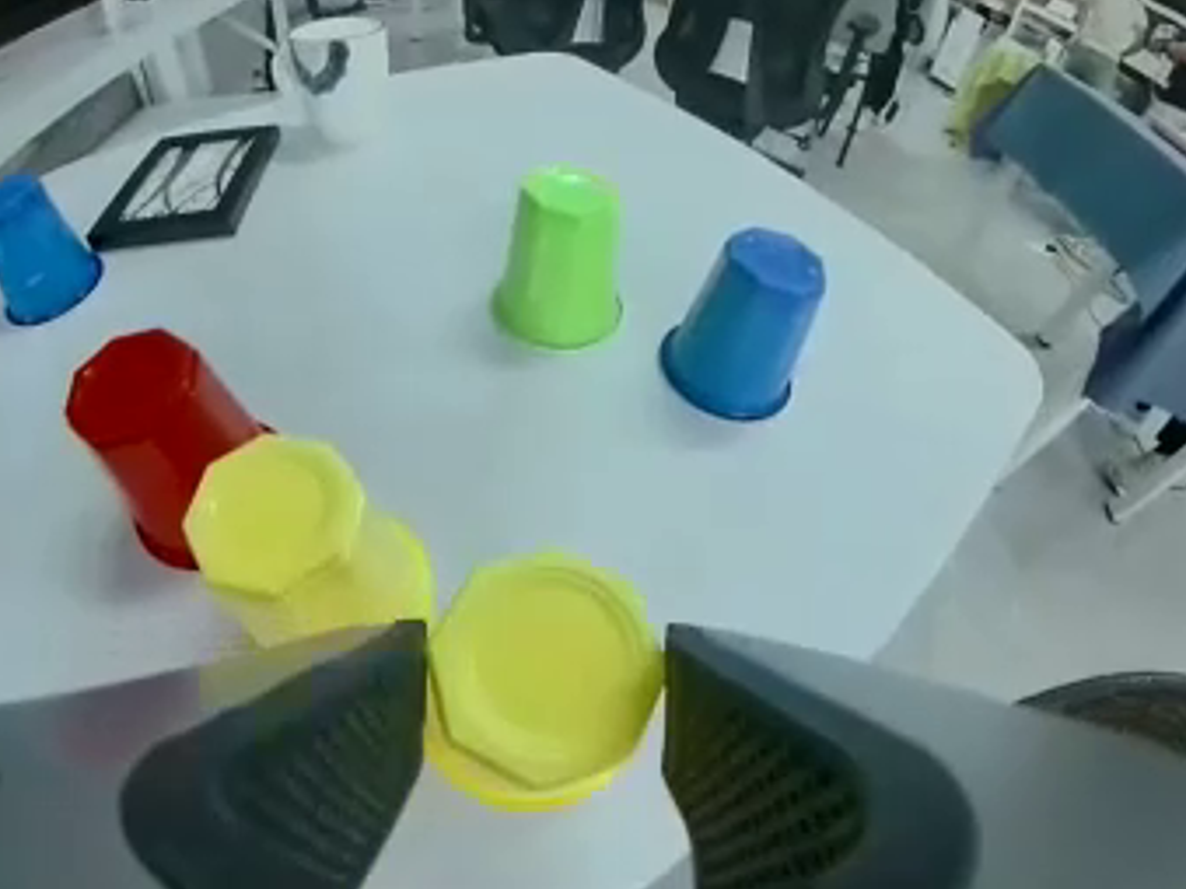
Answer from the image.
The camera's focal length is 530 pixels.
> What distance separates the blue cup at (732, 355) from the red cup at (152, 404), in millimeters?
231 millimeters
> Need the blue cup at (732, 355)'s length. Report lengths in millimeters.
88 millimeters
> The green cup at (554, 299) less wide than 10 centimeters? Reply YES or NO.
YES
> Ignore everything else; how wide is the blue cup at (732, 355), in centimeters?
5.3 centimeters
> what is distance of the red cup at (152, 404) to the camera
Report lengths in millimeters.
145 millimeters
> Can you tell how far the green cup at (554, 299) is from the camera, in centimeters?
26.0 centimeters
